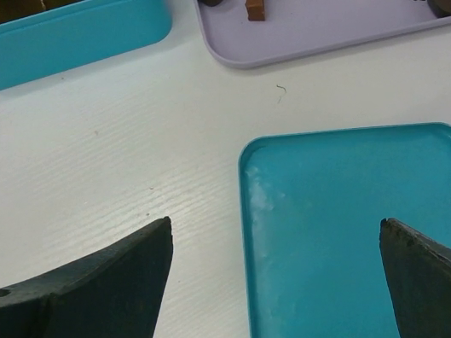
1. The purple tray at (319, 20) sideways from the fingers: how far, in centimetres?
Right 3.8 centimetres
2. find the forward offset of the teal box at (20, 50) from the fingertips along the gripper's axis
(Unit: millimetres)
179 millimetres
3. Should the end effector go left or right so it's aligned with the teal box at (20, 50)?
Left
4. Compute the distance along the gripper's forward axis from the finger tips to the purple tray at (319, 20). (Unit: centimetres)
24.5 centimetres
